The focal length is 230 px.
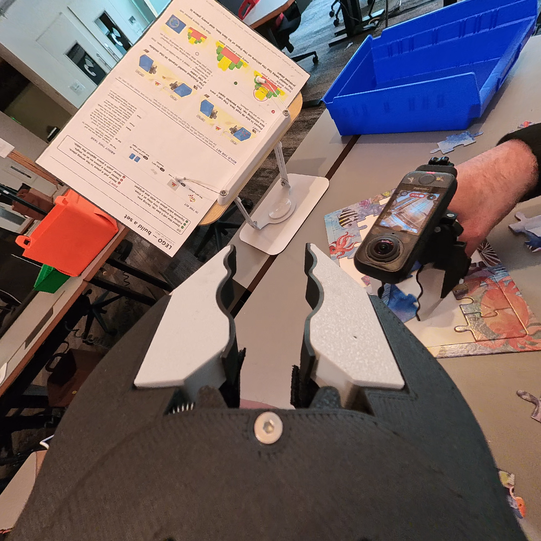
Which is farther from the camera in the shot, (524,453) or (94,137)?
(94,137)

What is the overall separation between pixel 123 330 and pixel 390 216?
8.347 feet

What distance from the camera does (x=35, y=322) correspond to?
1.46 metres

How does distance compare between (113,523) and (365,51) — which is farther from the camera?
(365,51)

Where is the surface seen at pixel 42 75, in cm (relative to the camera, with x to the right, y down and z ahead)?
(-427.7, -366.2, 426.6)

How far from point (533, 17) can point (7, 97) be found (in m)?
8.11

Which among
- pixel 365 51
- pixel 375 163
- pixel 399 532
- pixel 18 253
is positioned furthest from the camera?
pixel 18 253

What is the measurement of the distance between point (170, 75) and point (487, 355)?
0.65 metres

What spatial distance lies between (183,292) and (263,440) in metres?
0.06

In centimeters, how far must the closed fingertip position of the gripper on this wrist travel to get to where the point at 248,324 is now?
33.6

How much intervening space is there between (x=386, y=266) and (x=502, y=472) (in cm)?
24.3

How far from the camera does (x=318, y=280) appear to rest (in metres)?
0.10

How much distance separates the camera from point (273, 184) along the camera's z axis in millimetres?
642

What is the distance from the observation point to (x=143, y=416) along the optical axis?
5.5 centimetres

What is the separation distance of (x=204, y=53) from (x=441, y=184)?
1.580 ft

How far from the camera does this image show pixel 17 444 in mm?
2101

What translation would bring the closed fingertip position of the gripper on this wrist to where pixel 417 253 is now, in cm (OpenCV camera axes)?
(12.0, 0.1, 3.5)

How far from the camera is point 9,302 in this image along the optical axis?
2042 millimetres

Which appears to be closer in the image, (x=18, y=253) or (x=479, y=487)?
(x=479, y=487)

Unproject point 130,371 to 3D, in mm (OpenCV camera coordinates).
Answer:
(-40, 29, 64)

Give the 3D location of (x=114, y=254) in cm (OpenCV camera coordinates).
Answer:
(-201.9, -21.3, 293.8)

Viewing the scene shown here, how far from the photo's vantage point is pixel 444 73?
0.50m

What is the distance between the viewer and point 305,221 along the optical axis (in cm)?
51.0

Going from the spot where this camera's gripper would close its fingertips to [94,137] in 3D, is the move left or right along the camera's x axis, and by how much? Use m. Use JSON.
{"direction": "left", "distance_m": 0.305}

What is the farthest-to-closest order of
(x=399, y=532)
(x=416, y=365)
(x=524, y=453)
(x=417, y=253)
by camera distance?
(x=524, y=453), (x=417, y=253), (x=416, y=365), (x=399, y=532)

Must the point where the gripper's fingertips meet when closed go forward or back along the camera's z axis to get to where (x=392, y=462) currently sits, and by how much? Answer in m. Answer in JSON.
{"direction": "back", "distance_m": 0.107}

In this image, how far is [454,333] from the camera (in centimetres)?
28.8
